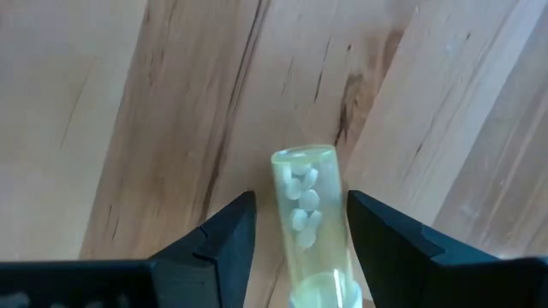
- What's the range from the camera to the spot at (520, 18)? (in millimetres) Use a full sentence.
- The spot at (520, 18) is at a depth of 99 mm.
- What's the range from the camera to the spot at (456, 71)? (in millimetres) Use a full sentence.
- The spot at (456, 71) is at a depth of 102 mm.
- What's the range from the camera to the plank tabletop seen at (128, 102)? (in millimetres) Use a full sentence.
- The plank tabletop seen at (128, 102) is at a depth of 99 mm.
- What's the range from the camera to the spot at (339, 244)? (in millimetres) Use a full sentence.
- The spot at (339, 244) is at a depth of 108 mm.
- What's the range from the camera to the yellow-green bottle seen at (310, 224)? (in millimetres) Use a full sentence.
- The yellow-green bottle seen at (310, 224) is at a depth of 104 mm.
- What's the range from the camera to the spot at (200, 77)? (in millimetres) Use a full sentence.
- The spot at (200, 77) is at a depth of 99 mm.
